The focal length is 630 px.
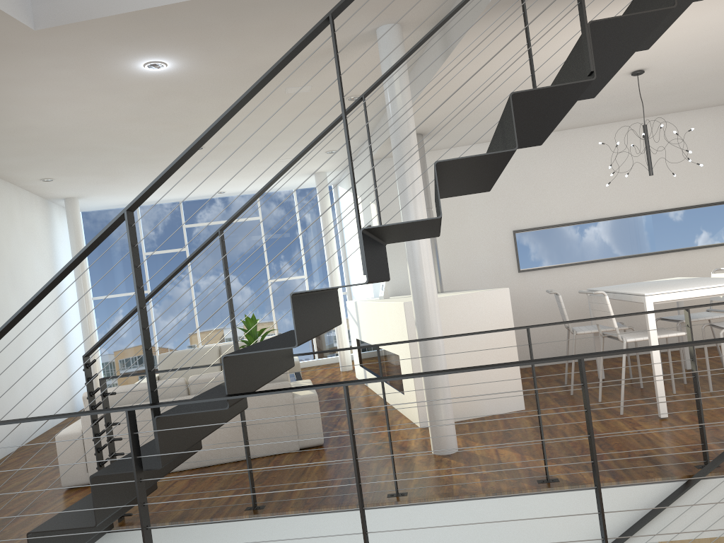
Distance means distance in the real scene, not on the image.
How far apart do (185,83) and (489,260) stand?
130 inches

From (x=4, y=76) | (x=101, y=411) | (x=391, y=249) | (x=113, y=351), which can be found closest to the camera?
(x=101, y=411)

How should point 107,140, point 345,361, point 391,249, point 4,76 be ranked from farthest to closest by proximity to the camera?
point 345,361, point 391,249, point 107,140, point 4,76

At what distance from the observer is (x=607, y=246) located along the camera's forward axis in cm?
601

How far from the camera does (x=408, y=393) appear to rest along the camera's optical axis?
4395 millimetres

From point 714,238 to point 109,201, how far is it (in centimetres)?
663

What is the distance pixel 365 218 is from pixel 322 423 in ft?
9.09

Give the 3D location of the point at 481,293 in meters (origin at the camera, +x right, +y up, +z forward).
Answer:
(0.82, -0.04, 4.26)

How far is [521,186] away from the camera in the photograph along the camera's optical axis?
6.01 metres

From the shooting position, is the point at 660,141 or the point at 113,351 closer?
the point at 660,141

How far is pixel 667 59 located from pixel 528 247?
2294 mm

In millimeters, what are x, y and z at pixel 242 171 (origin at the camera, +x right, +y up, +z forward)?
(-1305, 1276, 6867)

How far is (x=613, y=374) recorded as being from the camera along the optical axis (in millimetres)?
5124

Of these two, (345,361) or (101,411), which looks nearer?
(101,411)

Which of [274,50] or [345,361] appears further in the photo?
[345,361]

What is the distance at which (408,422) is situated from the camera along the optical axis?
4381 millimetres

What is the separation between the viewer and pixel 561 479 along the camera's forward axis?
2.84 m

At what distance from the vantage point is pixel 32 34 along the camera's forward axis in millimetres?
3028

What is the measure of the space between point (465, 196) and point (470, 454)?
10.6ft

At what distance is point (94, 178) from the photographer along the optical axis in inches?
246

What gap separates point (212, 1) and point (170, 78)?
3.36ft

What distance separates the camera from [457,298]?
13.9 ft

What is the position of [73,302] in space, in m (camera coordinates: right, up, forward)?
(-3.44, -0.18, 7.46)
